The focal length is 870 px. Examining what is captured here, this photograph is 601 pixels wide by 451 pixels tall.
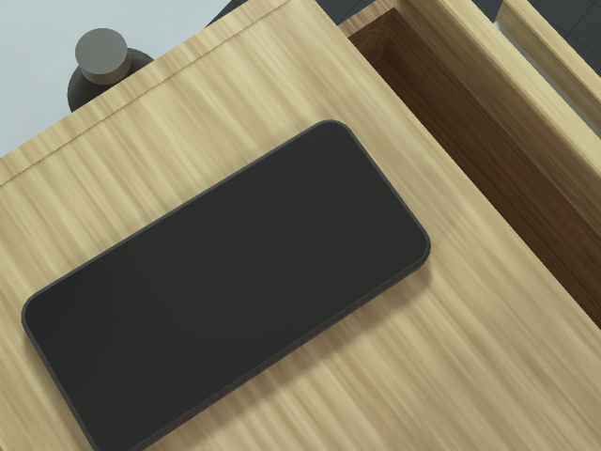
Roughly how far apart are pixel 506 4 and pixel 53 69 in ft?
3.323

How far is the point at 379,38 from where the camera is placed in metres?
0.446

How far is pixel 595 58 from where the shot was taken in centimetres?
69.1

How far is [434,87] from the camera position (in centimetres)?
44.0

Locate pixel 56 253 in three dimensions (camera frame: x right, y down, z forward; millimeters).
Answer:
(-97, 11, 346)

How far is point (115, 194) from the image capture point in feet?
1.162

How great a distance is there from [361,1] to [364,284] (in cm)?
42.2

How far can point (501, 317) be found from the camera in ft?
1.117

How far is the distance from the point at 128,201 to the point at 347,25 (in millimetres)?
143

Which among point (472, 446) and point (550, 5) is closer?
point (472, 446)

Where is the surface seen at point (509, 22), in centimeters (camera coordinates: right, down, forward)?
(13.5, -13.2, 56.5)

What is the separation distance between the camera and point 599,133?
21.69 inches

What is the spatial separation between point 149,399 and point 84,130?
0.117 metres

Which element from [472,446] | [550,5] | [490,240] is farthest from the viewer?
[550,5]

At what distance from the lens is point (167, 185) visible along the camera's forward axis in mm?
356

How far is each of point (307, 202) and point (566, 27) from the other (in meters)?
0.438

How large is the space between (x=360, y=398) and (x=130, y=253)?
0.104 meters

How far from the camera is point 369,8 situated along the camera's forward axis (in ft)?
1.389

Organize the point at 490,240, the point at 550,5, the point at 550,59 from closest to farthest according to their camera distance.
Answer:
the point at 490,240
the point at 550,59
the point at 550,5

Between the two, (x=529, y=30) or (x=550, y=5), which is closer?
(x=529, y=30)

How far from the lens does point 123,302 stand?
332 millimetres

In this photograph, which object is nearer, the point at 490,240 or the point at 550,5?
the point at 490,240

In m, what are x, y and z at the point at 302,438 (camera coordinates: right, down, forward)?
(0.001, 0.079, 0.325)
